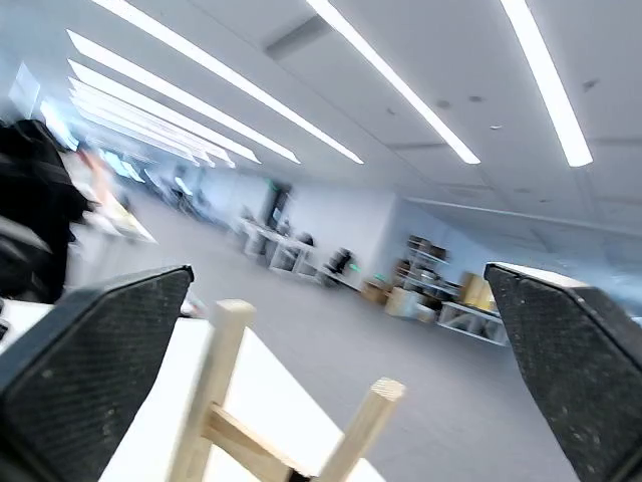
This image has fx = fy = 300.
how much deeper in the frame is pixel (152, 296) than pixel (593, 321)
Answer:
0.8 in
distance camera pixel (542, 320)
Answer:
2.8 in
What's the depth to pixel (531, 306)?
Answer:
3.0 in
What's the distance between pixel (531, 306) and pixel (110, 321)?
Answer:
3.8 in
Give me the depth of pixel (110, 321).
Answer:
2.5 in
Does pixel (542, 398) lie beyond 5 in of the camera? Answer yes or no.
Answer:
No
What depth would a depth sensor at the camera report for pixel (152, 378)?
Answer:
3.1 in
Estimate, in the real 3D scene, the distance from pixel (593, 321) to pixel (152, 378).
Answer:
4.0 in
